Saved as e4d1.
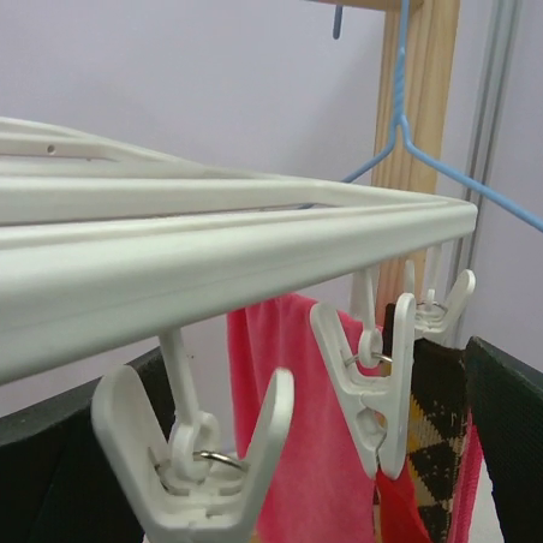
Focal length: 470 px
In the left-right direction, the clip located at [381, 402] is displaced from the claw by 1.9 centimeters right.
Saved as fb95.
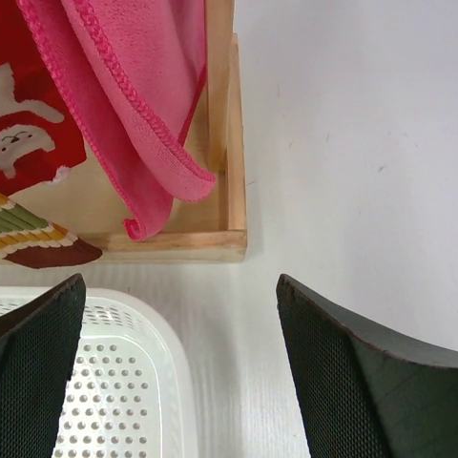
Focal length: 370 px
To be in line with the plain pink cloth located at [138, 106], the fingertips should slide 1.6 centimeters left.
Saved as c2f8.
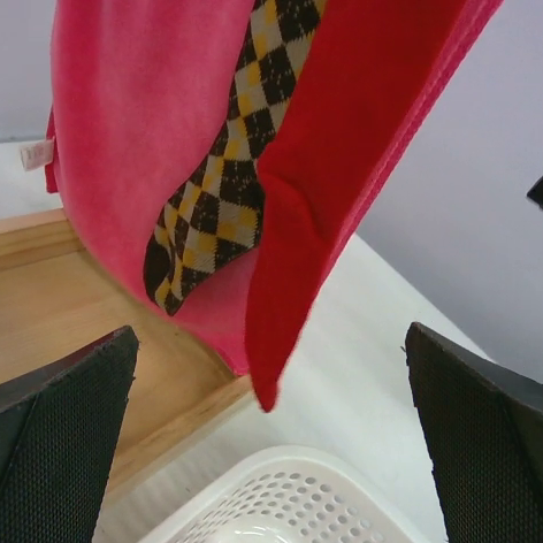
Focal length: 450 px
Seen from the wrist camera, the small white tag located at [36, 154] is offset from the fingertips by 18.9 centimeters left.
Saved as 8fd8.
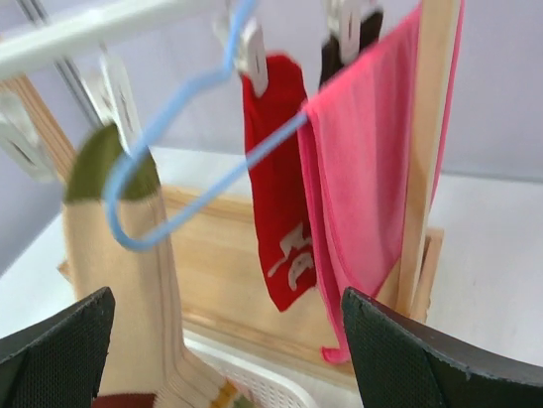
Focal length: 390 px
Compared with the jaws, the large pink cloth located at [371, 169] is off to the right.
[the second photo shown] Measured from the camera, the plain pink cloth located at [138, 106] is 15.5 centimeters away.
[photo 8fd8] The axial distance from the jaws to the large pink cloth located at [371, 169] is 13.5 centimeters.
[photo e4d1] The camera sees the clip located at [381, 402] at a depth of 14.3 centimeters.
